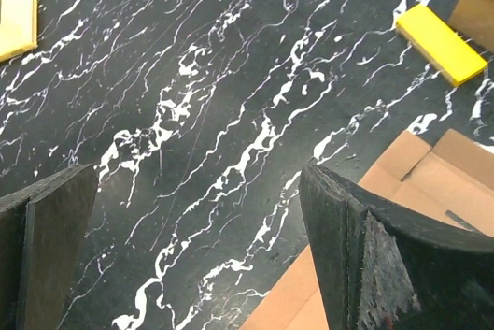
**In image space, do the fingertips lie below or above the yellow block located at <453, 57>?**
below

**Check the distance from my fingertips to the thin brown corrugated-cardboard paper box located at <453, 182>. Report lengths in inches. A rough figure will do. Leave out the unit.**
11

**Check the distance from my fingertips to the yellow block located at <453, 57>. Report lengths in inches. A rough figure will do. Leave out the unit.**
12

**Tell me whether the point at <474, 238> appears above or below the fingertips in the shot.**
below

